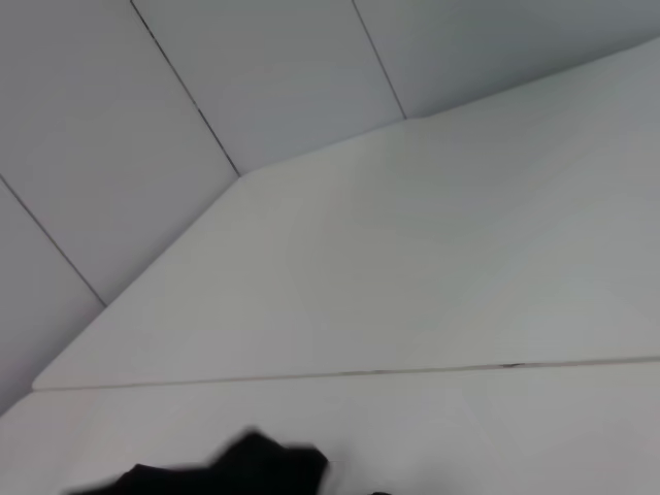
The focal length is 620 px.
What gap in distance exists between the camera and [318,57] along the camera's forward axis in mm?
1017

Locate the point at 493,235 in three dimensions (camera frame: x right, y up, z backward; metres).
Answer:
(0.150, 0.013, -0.597)

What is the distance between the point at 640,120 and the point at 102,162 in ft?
2.619

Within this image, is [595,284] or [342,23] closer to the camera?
[595,284]

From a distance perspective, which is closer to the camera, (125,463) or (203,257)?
(125,463)

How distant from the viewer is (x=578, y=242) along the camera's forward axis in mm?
522

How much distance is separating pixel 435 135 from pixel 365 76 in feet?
0.578

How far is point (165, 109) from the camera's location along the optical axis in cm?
113.2

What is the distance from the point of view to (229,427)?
54.2 centimetres

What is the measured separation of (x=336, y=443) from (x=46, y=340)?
0.645 metres

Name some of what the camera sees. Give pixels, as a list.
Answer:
- black shirt [257,469]

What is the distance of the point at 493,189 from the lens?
67.8cm

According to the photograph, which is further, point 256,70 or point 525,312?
point 256,70

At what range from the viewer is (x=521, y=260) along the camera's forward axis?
541 millimetres

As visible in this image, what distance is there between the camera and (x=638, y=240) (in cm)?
48.6

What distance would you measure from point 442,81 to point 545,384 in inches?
25.45

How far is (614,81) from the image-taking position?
0.756 m

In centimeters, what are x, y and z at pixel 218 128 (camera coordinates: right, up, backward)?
(-22.5, 23.3, -119.9)
